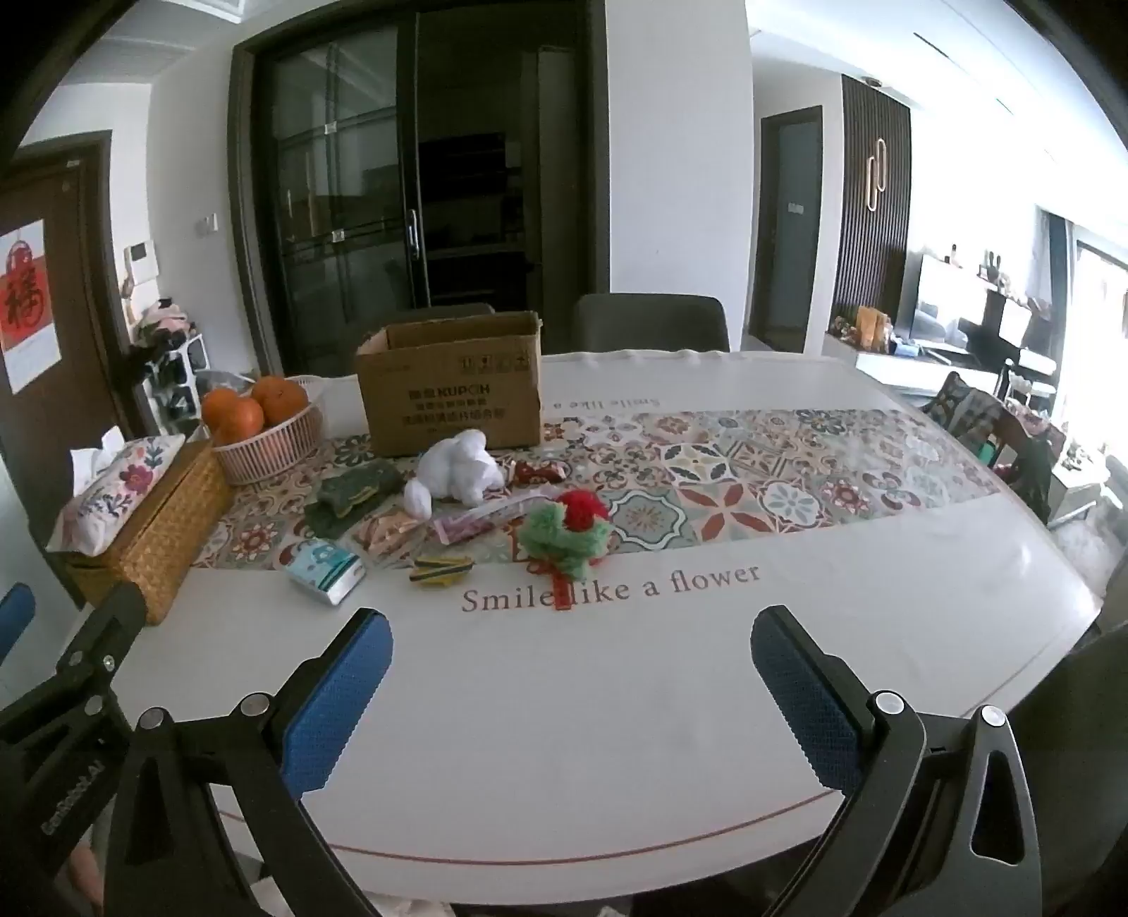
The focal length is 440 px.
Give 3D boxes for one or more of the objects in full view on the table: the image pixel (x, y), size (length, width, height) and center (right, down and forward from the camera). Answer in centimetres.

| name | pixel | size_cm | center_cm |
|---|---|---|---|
| green and red plush toy | [569, 533] | [7.1, 5.6, 6.5] | [0.5, 7.6, 36.9] |
| yellow and black striped object | [444, 571] | [5.4, 1.8, 2.7] | [-10.9, 10.2, 36.9] |

